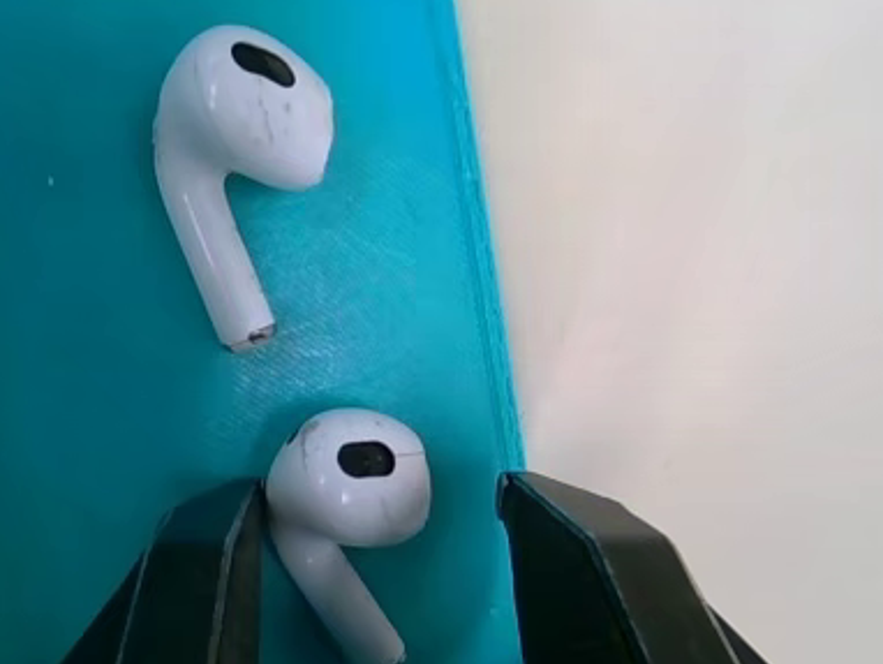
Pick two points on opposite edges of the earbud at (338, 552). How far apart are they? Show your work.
Actual span ≈ 2.5 cm
Endpoints: (326, 630), (362, 408)
Span in pixels = √((362 - 326)² + (630 - 408)²) = 225 px
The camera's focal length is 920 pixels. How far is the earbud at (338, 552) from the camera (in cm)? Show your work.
Depth = focal length · actual span / span in pixels = 920 · 2.5 / 225 = 10.2 cm
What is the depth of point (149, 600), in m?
0.07
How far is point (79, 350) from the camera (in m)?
0.10
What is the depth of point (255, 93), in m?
0.09
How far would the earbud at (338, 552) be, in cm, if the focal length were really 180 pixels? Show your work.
Depth = focal length · actual span / span in pixels = 180 · 2.5 / 225 = 2.0 cm
